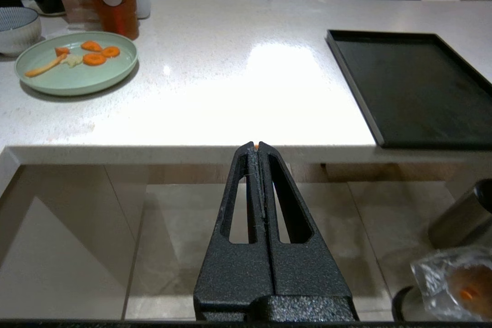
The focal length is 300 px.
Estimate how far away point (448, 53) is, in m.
0.599
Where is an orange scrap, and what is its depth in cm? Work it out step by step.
Position in the image: (94, 59)
Opposite edges: (83, 59), (106, 59)
Size in pixels = 106 - 83 = 23 px
True size ≈ 3.9 cm
Depth = focal length * true size / size in pixels = 300 * 3.9 / 23 = 50.9 cm
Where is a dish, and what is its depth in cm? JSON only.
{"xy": [81, 80], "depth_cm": 49.3}
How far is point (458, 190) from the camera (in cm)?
141.8
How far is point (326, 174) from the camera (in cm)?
154.4
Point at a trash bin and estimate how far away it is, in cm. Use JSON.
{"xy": [480, 221], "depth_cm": 105.6}
